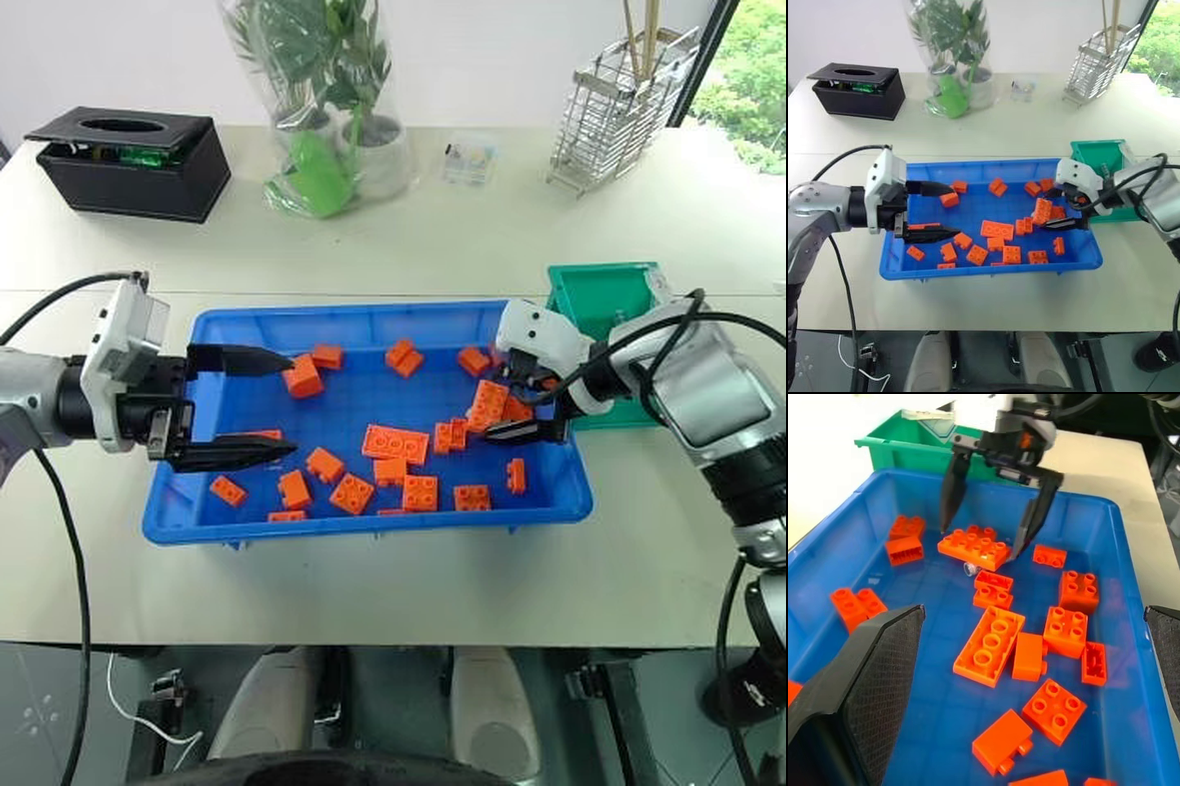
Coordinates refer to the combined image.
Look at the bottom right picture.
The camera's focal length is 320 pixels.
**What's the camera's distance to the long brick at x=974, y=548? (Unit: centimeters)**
Approximately 28.0 centimeters.

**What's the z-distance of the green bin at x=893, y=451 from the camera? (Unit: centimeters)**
Approximately 31.9 centimeters.

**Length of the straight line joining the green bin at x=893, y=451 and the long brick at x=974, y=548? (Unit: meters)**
Approximately 0.140 meters.

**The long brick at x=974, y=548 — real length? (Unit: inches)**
Approximately 2.4 inches.

